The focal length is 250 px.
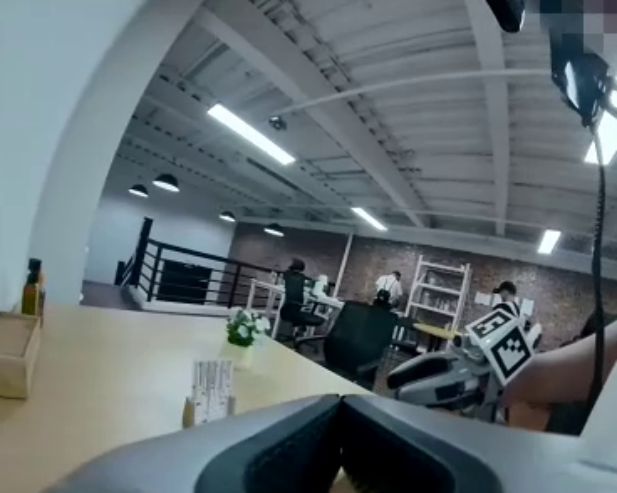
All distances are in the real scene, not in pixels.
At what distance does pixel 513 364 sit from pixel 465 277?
4853 mm

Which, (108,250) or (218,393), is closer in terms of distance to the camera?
(218,393)

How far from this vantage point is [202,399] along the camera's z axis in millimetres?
437

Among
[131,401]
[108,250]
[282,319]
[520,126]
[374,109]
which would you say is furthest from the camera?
[108,250]

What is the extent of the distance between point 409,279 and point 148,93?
5.51 meters

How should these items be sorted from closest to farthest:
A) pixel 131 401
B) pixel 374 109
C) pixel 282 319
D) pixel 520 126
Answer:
pixel 131 401, pixel 520 126, pixel 374 109, pixel 282 319

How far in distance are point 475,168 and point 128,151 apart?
643.0 cm

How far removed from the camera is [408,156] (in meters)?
3.39

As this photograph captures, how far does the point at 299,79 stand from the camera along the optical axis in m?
2.16

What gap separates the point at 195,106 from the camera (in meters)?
3.41

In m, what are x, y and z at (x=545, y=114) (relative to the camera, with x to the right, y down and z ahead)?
(2.219, -1.314, 1.699)

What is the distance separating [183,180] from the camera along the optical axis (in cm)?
511.5

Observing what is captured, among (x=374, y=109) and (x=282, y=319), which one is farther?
(x=282, y=319)

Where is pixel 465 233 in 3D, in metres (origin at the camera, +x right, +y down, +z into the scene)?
(3.117, -0.285, 4.531)

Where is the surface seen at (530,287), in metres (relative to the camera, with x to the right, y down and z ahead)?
(4.126, 0.721, 3.697)

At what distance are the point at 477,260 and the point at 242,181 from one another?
4.92 meters

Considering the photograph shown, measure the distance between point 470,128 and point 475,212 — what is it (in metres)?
2.30

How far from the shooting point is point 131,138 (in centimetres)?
461.5

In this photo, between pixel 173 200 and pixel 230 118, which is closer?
pixel 230 118

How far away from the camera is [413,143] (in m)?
3.05

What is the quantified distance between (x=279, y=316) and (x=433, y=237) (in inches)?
134.52

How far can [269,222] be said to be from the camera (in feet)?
17.54

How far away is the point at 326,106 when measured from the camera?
2.51 m
